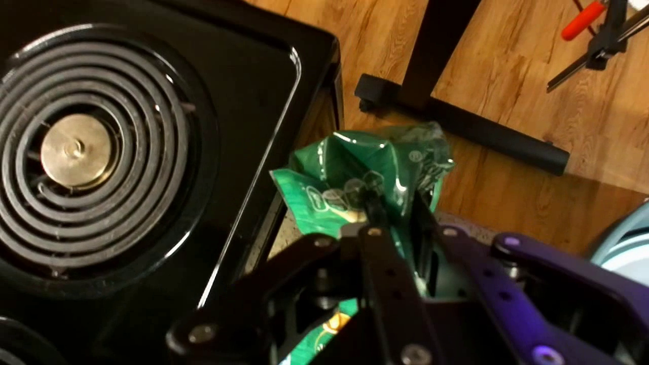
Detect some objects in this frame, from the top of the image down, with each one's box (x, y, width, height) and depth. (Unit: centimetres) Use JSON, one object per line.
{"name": "black electric stove", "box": [0, 0, 342, 365], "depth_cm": 30.4}
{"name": "black metal stand", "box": [355, 0, 214, 175], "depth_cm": 66.0}

